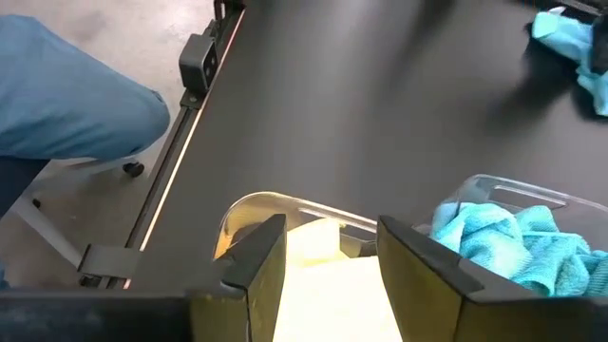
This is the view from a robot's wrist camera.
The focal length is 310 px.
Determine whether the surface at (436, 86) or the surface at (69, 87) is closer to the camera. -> The surface at (436, 86)
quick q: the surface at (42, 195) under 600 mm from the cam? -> No
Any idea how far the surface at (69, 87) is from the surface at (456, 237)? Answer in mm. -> 721 mm
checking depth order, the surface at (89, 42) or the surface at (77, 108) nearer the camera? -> The surface at (77, 108)
